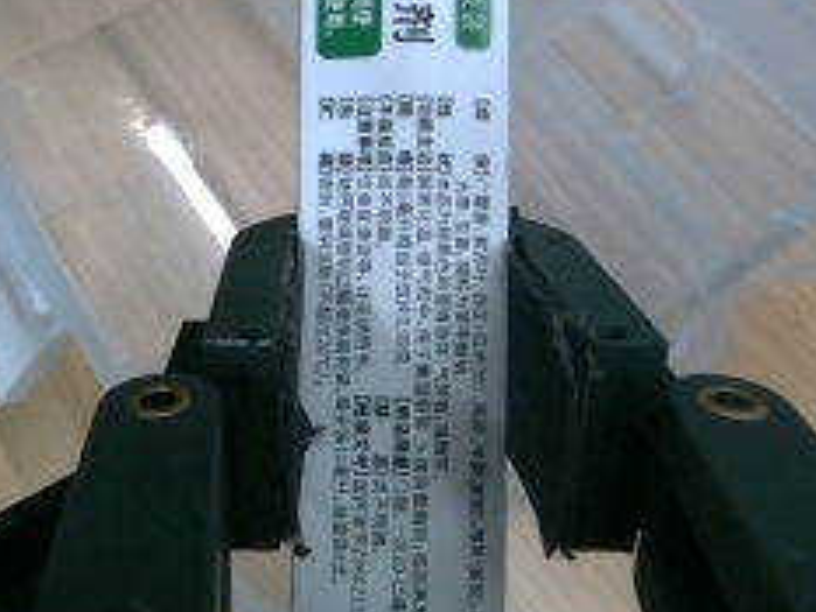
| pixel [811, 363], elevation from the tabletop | 0.0 cm |
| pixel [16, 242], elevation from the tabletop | 10.0 cm |
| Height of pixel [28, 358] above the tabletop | 7.4 cm |
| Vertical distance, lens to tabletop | 32.8 cm |
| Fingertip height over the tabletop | 22.5 cm |
